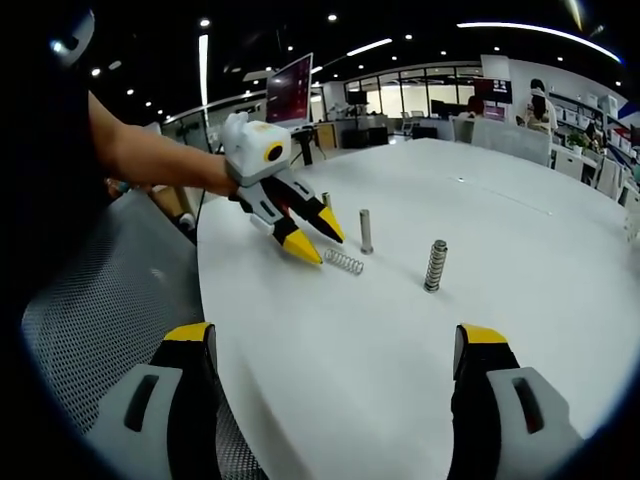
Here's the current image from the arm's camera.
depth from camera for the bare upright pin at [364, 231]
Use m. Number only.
0.253
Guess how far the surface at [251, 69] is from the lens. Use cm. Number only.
384.2
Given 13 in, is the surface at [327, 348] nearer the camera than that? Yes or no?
yes
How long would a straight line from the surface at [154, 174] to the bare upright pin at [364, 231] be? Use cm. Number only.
31.9
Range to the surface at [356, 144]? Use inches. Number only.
198.1
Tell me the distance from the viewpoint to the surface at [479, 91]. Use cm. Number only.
206.9
